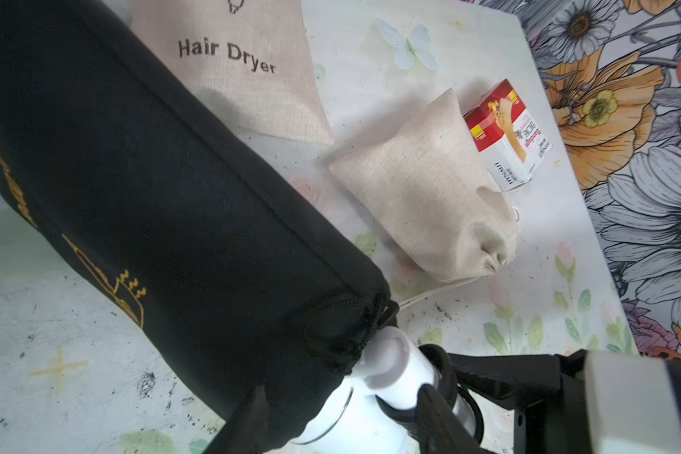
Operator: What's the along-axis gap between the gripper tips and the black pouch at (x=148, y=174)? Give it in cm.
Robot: The black pouch at (x=148, y=174): 7.1 centimeters.
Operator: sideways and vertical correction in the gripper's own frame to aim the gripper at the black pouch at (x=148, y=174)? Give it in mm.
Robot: It's 93 millimeters to the left and 55 millimeters up in the gripper's frame.
